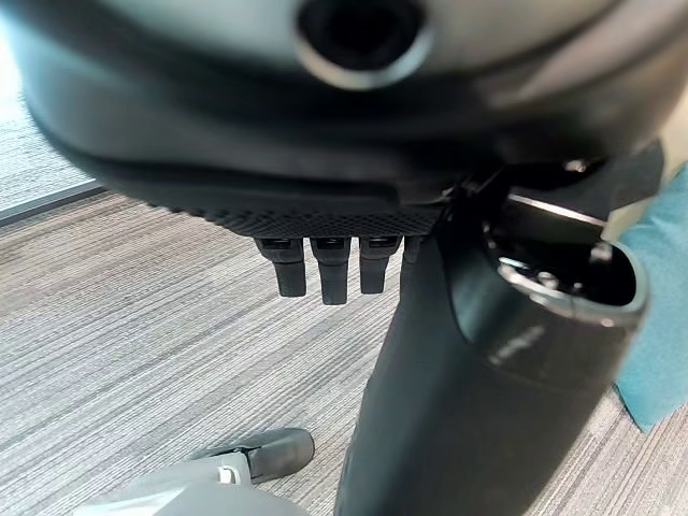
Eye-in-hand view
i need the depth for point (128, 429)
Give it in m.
0.449 m.
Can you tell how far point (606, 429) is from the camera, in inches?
27.9 in.
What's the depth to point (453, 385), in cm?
6.9 cm.
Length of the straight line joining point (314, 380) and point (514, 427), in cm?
51.7 cm.
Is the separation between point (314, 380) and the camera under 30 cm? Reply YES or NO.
NO.
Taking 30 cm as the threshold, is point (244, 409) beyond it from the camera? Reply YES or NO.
YES.
